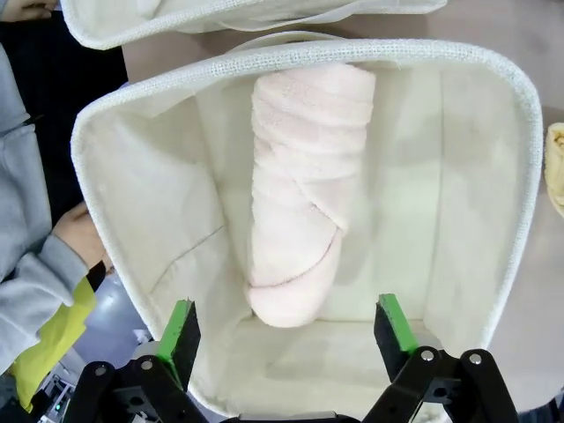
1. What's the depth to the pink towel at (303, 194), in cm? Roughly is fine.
Roughly 20 centimetres from the viewpoint.
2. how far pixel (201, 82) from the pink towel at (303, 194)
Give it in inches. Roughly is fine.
I get 4 inches.
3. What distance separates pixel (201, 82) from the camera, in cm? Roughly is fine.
Maybe 11 centimetres.
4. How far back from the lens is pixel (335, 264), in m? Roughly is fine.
I'd say 0.25 metres.
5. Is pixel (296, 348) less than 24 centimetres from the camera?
nope
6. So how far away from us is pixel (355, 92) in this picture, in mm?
I'd estimate 173 millimetres.
